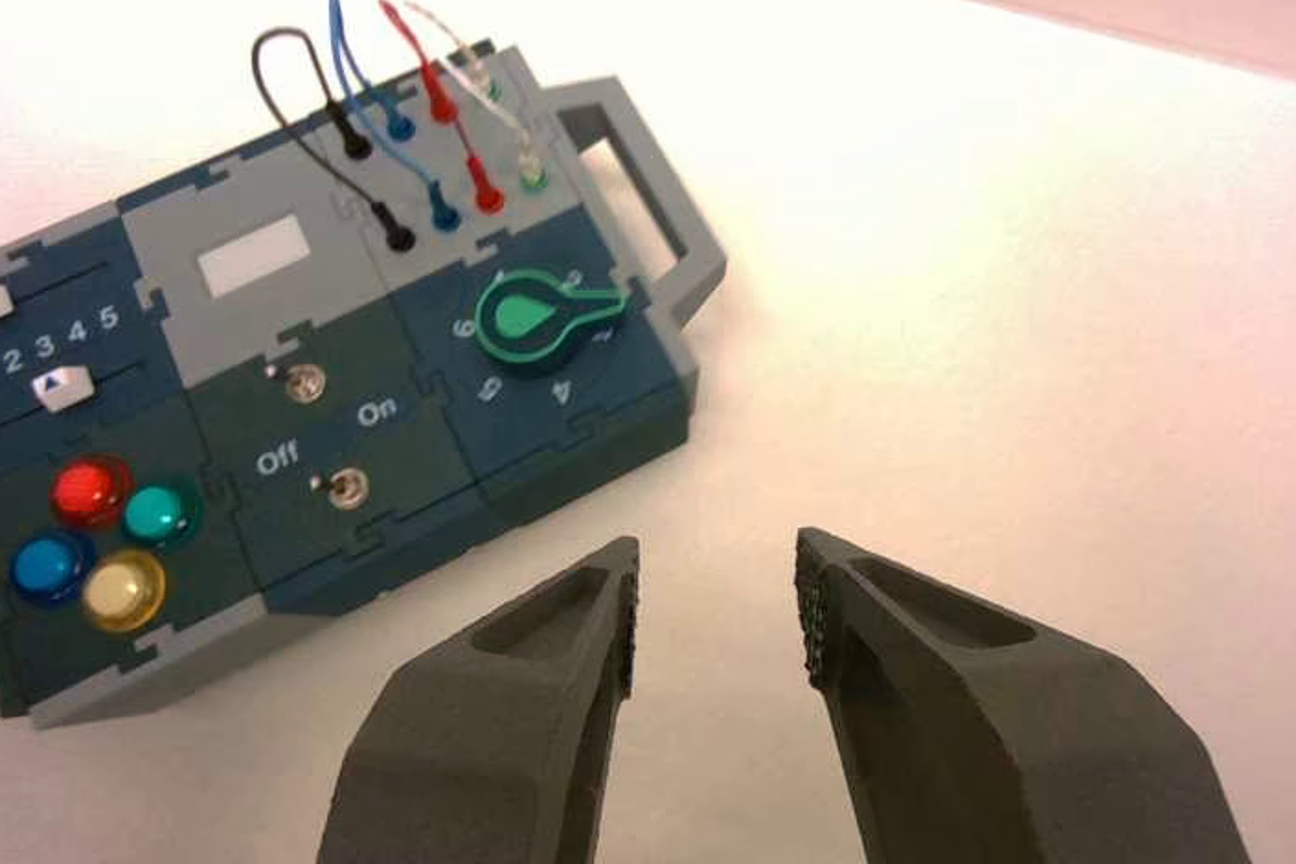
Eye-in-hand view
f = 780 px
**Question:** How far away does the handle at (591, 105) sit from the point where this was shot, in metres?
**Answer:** 0.387m.

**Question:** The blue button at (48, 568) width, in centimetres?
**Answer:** 2.8cm.

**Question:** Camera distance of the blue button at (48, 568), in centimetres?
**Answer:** 31.6cm.

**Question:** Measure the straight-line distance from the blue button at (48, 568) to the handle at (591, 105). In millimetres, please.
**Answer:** 313mm.

